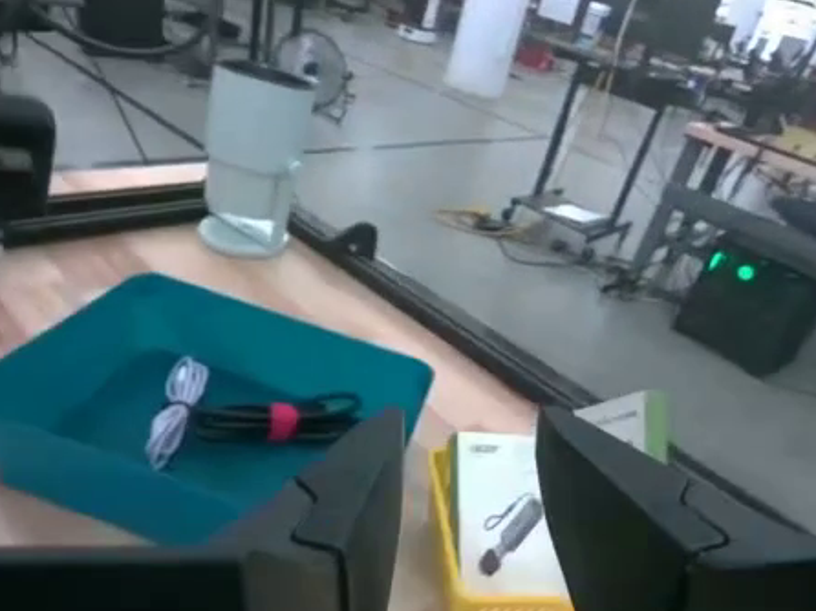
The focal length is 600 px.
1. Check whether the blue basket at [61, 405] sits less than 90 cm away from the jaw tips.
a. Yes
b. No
a.
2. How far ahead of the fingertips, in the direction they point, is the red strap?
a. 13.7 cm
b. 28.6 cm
b.
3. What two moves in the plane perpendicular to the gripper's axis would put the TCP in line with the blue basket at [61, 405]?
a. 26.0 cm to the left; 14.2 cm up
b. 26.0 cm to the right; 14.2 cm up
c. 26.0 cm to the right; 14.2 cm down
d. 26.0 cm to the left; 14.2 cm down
d.
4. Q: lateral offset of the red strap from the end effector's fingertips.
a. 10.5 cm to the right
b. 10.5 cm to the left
b.
